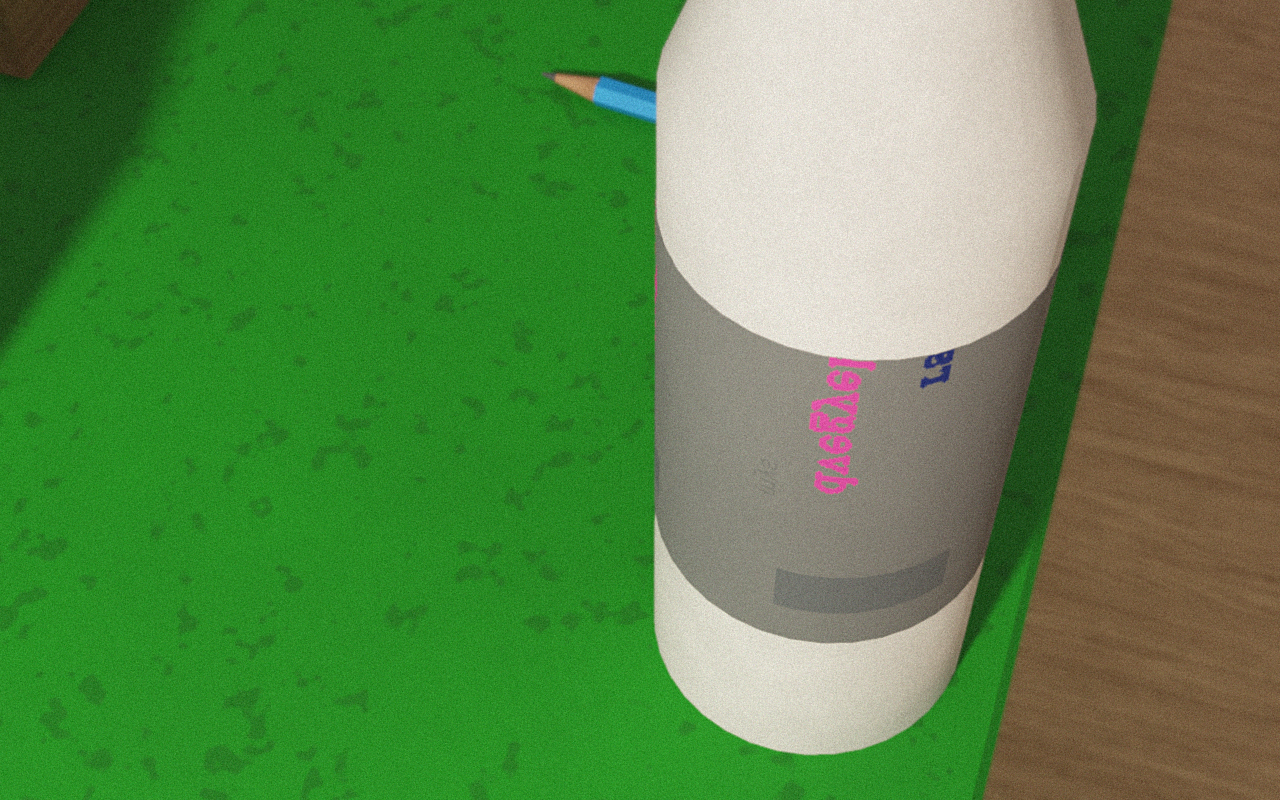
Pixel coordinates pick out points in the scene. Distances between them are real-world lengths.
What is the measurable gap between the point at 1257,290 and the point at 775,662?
1014mm

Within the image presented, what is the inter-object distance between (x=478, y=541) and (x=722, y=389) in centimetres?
11.6

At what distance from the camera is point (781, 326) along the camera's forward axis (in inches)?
10.03

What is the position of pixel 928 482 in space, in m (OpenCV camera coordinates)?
(0.043, 0.012, 0.282)

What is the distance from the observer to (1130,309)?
124.1 cm

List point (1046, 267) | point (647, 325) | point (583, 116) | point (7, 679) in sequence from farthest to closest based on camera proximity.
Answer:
point (583, 116), point (647, 325), point (7, 679), point (1046, 267)

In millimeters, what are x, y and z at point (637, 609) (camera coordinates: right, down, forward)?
(0, 41, 366)

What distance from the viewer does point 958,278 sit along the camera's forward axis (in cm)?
24.5

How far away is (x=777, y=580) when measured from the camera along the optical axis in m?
0.303

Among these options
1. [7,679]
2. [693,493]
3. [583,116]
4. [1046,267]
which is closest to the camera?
[1046,267]

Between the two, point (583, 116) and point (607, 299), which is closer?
point (607, 299)

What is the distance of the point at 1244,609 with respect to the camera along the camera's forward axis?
1.097 meters

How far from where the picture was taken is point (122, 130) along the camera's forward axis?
0.449 m

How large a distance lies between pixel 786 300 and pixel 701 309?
18 millimetres

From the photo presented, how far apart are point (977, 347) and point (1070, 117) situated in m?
0.035

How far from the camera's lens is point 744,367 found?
0.266 meters

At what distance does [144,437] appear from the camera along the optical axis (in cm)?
39.2

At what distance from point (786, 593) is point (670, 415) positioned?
0.036 m

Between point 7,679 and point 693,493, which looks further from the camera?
point 7,679

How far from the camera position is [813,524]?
0.288 m

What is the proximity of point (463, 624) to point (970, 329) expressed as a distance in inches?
5.70

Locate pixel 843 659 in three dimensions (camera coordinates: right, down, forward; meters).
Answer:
(0.035, 0.044, 0.319)
